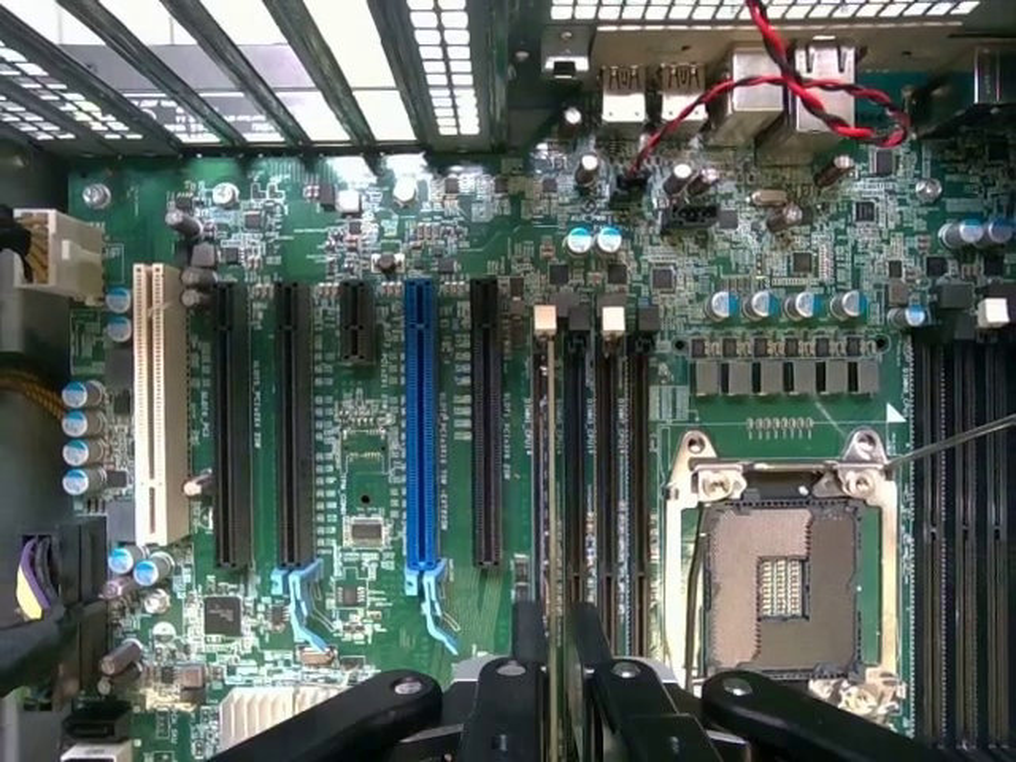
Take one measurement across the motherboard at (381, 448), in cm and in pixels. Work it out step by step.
True span ≈ 27.0 cm
Edges: (69, 461), (913, 427)
Span in the image = √((913 − 69)² + (461 − 427)²) = 845 px
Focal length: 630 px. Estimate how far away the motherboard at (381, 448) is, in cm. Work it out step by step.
Distance from the camera = focal length × true span ÷ span in the image = 630 × 27.0 ÷ 845 = 20.1 cm
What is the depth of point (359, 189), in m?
0.203
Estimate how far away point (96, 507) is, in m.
0.201
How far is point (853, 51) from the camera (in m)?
0.172
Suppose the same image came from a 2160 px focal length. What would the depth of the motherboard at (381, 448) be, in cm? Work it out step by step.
Distance from the camera = focal length × true span ÷ span in the image = 2160 × 27.0 ÷ 845 = 69.0 cm
